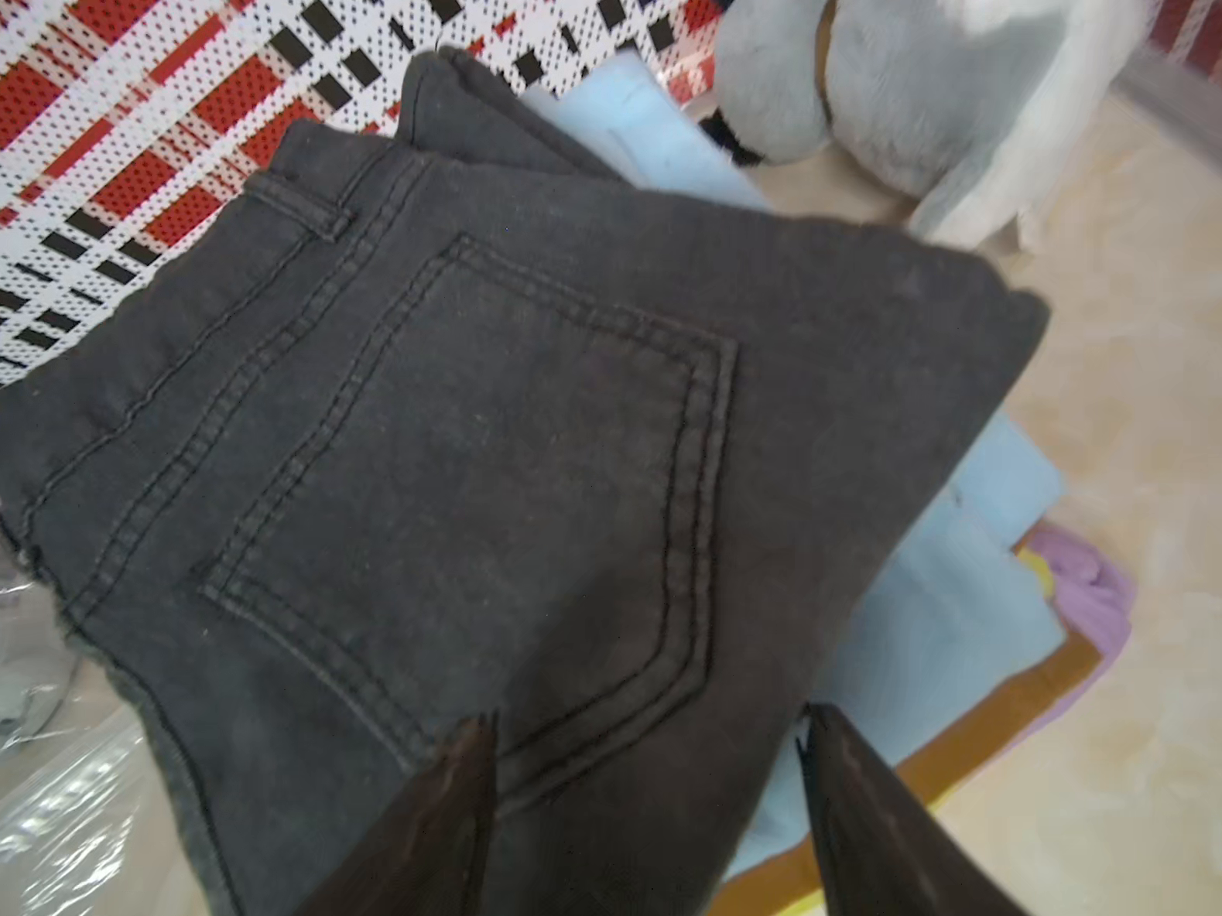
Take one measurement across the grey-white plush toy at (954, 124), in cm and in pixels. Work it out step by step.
True size: about 19.6 cm
Opposite edges: (728, 124), (1086, 124)
Size in the image = 1086 - 728 = 358 px
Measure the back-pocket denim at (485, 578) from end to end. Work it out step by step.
True size: about 10.9 cm
Opposite edges: (381, 736), (659, 318)
Size in the image = sqrt((659 - 381)^2 + (736 - 318)^2) = 502 px
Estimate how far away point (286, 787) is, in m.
0.12
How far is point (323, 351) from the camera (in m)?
0.16
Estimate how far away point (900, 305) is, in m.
0.10
